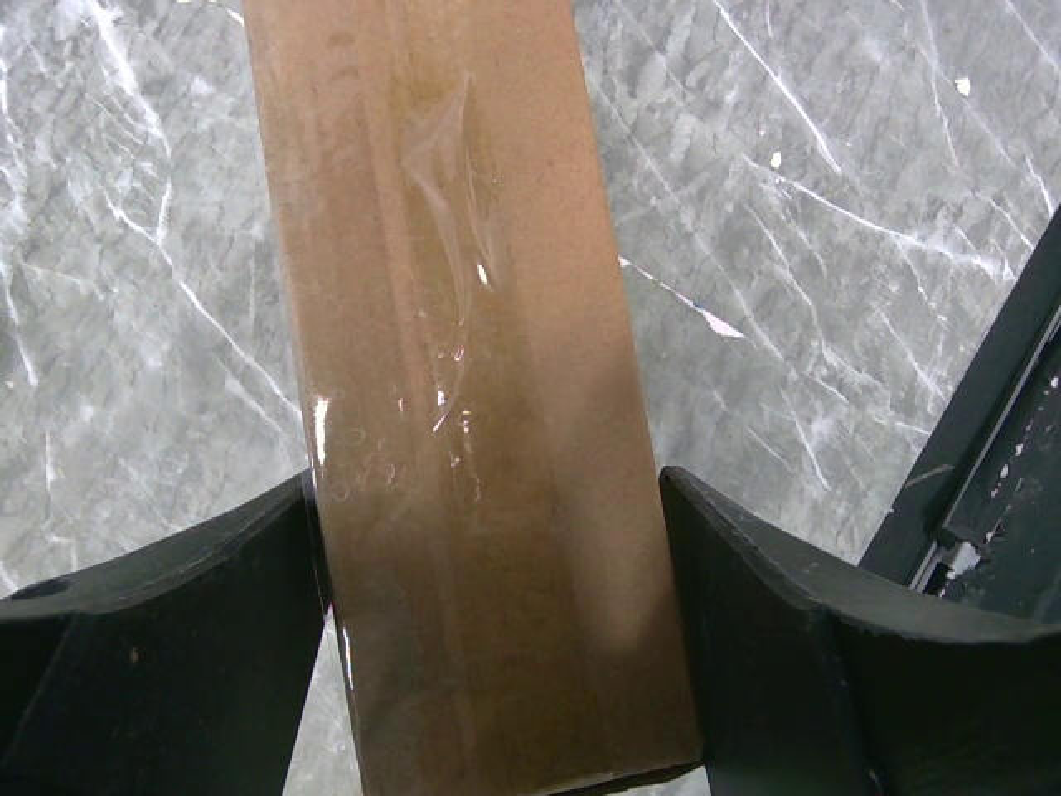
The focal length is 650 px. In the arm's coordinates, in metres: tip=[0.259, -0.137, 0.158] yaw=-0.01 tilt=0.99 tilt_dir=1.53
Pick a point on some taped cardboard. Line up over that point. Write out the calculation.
Taped cardboard: at (476, 430)
Spot straight below the gripper: (502, 479)
Offset right in the picture: about -0.004 m
Offset up in the picture: about 0.009 m
Picture right, in the arm's axes = (cos(yaw), sin(yaw)) = (cos(-0.01), sin(-0.01)) = (1.000, -0.010)
Picture up, in the arm's axes = (-sin(yaw), cos(yaw)) = (0.010, 1.000)
Move = offset right * picture right + offset up * picture up = -0.004 * (1.000, -0.010) + 0.009 * (0.010, 1.000) = (-0.004, 0.009) m
Goal = tip + move = (0.259, -0.137) + (-0.004, 0.009) = (0.255, -0.128) m
Distance to move = sqrt((-0.004)^2 + 0.009^2) = 0.010 m
Lined up already (within 0.02 m)? 0.010 < 0.02, so yes
